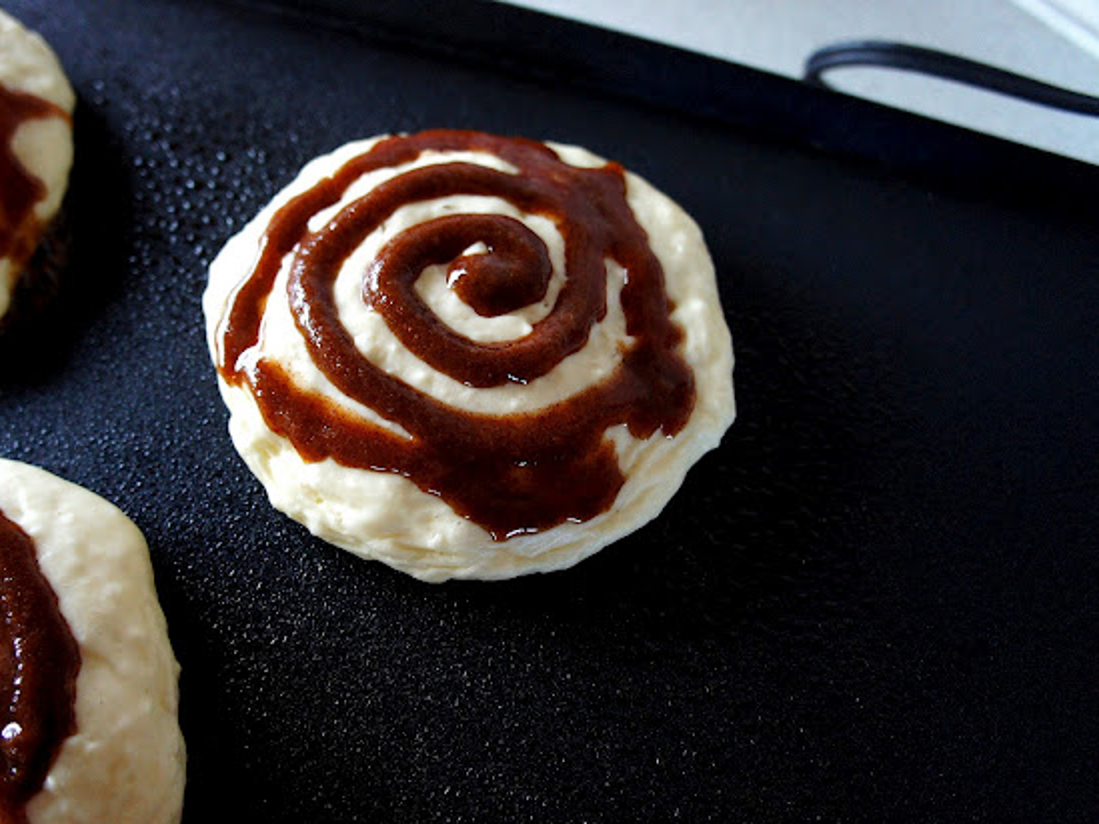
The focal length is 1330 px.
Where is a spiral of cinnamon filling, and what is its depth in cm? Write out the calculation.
Location: (491, 283)
Edge pixels: (255, 267), (691, 399)
Apparent size = sqrt((691 - 255)^2 + (399 - 267)^2) = 456 px
Actual size ≈ 9.6 cm
Depth = focal length * actual size / apparent size = 1330 * 9.6 / 456 = 28.0 cm
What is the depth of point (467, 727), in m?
0.28
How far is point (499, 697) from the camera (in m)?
0.28
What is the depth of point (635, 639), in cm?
29.0
